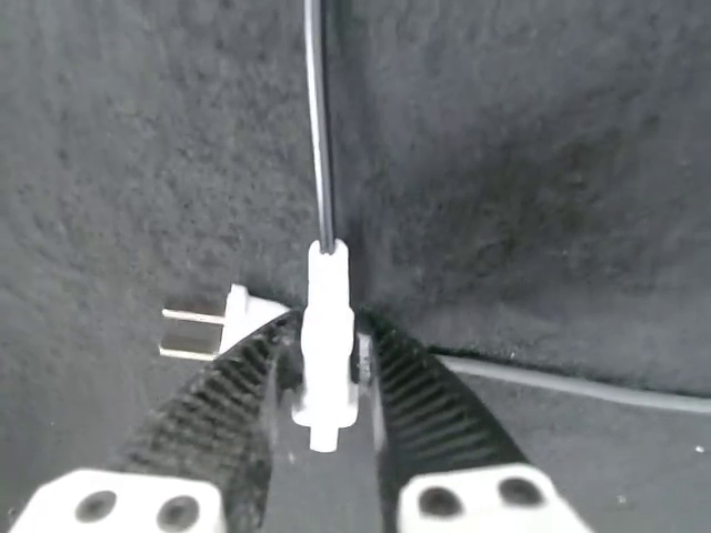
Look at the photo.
The white two-prong plug at pixel (327, 332): how much farther than the spot at (192, 435)? Round it. -> About 3 cm
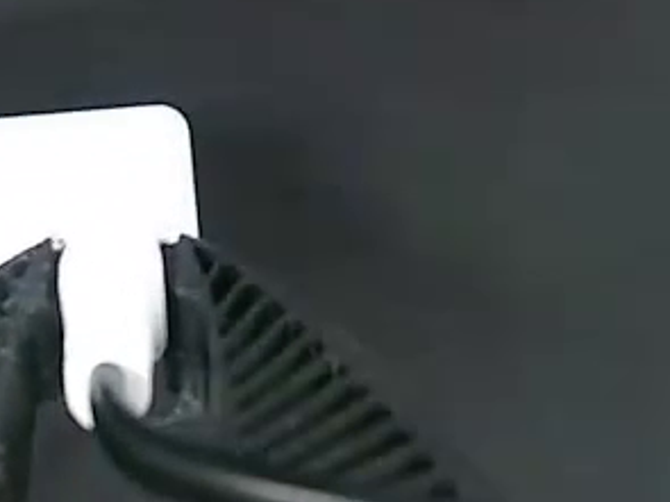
The spot at (407, 385): how much farther than the spot at (116, 73)? Round it. -> About 4 cm
